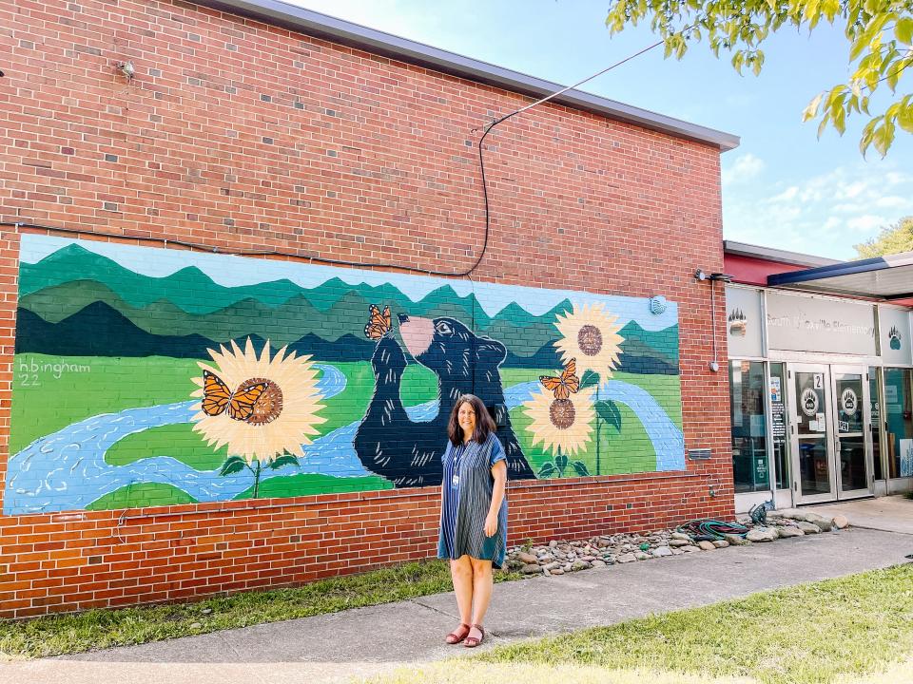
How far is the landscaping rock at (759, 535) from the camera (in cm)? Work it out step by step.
Edge pixels: (745, 535), (777, 534)
Real size ≈ 38.2 cm
Size in the image = sqrt((777 - 745)^2 + (535 - 534)^2) = 32 px
Focal length ≈ 720 px
Depth = focal length * real size / size in the image = 720 * 38.2 / 32 = 859.5 cm
